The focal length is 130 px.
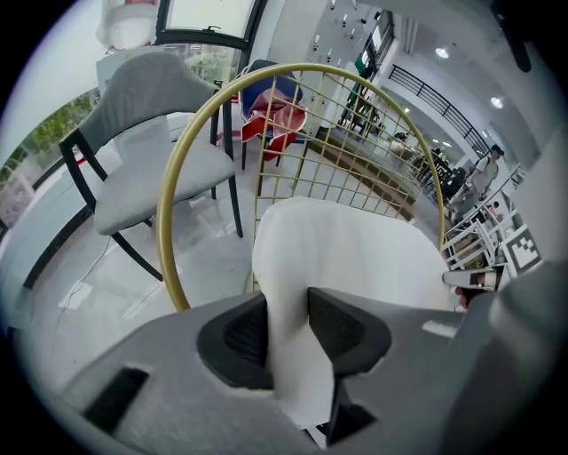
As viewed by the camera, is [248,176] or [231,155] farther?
[248,176]

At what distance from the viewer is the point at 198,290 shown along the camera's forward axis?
1.633ft

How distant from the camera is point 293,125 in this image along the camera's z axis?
2.204ft

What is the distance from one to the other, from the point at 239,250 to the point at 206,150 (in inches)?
18.64

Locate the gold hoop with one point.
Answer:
(166, 201)

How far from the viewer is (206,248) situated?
2.013 feet

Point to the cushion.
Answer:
(355, 267)

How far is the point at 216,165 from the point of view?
1.064 feet

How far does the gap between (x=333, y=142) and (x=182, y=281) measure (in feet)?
7.38

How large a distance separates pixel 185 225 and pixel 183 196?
513mm

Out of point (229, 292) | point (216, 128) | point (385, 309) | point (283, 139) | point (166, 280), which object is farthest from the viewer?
point (283, 139)

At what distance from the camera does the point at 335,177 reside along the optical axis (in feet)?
4.57

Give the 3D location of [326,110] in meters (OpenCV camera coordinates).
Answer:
(0.512, -1.535, 1.416)

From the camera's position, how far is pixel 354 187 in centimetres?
140.9

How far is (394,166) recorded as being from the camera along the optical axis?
5.968 feet

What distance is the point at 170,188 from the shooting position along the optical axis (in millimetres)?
81

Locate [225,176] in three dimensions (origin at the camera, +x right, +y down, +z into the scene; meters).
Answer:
(-0.165, -0.135, 0.331)

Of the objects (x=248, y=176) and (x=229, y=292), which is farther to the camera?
(x=248, y=176)

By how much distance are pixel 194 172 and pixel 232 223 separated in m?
0.47
